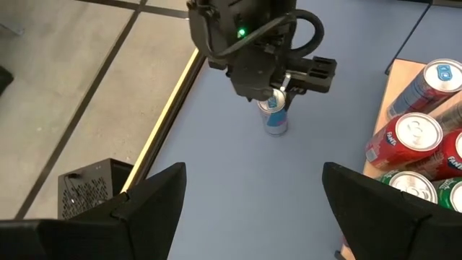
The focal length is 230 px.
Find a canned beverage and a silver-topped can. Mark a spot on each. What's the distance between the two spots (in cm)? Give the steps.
Canned beverage: pixel (406, 141), depth ≈ 31.3 cm
Silver-topped can: pixel (448, 187), depth ≈ 28.8 cm
Gap in the image plane ≈ 6.6 cm
Depth gap = 31.3 − 28.8 = 2.5 cm
Straight-line distance = √(gap in the image plane² + depth gap²) = √(6.6² + 2.5²) = 7.1 cm
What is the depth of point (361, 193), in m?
0.079
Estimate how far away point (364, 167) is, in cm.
42.9
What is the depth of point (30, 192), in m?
1.551
